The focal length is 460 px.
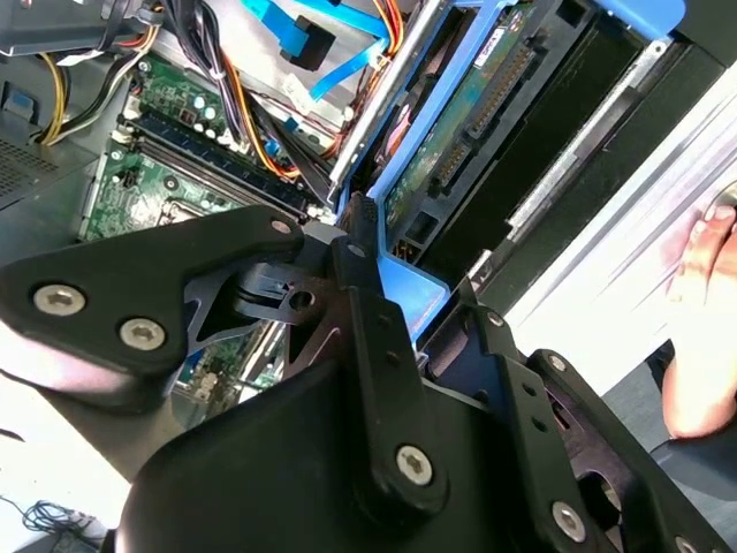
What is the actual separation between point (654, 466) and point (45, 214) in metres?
0.373

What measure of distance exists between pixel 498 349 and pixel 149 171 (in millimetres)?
327

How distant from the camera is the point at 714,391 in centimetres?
44.3

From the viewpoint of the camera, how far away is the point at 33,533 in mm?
1723

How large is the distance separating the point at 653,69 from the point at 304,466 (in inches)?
7.41

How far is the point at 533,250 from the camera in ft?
0.665

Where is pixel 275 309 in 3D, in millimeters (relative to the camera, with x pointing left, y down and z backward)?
(22, 9, -113)

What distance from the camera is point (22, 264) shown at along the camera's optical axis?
6.8 centimetres

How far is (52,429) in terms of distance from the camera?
0.207 feet

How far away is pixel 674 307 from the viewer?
39.4 centimetres

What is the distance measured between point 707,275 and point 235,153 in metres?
0.380

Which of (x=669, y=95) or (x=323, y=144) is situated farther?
(x=323, y=144)

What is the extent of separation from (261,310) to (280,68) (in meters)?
0.270

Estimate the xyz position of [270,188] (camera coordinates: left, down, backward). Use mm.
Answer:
(71, -62, -336)

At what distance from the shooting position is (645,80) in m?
0.171

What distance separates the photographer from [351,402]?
2.98 inches

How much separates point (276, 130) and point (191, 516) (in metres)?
0.262

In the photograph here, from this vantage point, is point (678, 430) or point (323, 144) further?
point (678, 430)

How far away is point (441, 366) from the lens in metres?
0.128

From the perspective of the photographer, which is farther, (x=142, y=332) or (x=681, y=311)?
(x=681, y=311)

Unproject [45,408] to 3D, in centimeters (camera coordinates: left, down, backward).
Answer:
(4.4, 1.9, -6.2)

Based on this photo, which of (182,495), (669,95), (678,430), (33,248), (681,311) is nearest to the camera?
(182,495)

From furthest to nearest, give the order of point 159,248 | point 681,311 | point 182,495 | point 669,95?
point 681,311 > point 669,95 > point 159,248 > point 182,495
